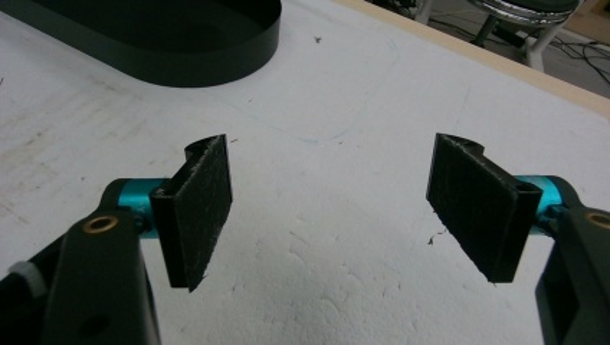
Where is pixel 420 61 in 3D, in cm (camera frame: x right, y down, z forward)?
(11.1, -10.7, 29.9)

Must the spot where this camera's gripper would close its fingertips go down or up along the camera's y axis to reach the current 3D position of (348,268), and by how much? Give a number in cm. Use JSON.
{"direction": "down", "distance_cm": 4.5}

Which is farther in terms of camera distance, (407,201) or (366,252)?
(407,201)

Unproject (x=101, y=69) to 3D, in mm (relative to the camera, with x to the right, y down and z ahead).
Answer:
(-155, -78, 236)

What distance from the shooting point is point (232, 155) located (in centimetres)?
20.3

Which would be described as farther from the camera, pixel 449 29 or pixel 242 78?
pixel 449 29

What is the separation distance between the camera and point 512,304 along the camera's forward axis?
167 millimetres

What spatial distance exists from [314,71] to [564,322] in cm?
24.0

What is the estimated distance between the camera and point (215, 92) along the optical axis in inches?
9.31

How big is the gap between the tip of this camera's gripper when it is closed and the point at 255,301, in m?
0.076

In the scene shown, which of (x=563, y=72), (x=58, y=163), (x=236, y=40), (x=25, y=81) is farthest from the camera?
(x=563, y=72)

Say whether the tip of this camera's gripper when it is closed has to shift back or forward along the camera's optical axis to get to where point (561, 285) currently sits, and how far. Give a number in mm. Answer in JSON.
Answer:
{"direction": "back", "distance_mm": 46}

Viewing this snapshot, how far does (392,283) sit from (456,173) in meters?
0.093

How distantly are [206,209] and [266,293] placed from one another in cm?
8.3

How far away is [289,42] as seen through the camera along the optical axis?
0.290 m

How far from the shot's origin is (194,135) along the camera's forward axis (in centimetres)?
20.9

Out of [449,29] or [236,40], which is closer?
[236,40]

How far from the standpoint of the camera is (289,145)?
0.702 ft

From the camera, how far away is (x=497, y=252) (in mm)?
77

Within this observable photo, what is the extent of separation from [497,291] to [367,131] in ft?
0.421

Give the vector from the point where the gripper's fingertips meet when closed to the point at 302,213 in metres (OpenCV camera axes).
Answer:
(-0.010, 0.018, 0.072)

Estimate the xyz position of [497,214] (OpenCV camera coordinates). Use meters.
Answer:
(0.048, 0.011, 0.077)

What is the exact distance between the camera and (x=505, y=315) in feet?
0.534

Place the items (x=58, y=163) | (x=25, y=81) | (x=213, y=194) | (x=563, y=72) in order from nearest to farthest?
(x=213, y=194)
(x=58, y=163)
(x=25, y=81)
(x=563, y=72)

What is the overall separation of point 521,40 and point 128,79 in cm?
206.6

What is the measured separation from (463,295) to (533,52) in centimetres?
182.4

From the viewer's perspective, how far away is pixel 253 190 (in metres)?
0.189
